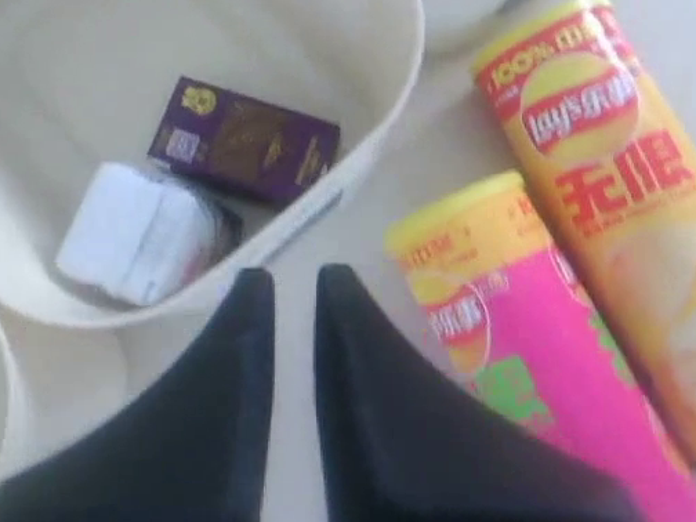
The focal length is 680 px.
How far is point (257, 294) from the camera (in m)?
0.11
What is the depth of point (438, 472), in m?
0.06
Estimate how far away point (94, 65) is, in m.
0.39
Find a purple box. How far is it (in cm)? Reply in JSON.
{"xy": [258, 149], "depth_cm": 33.2}
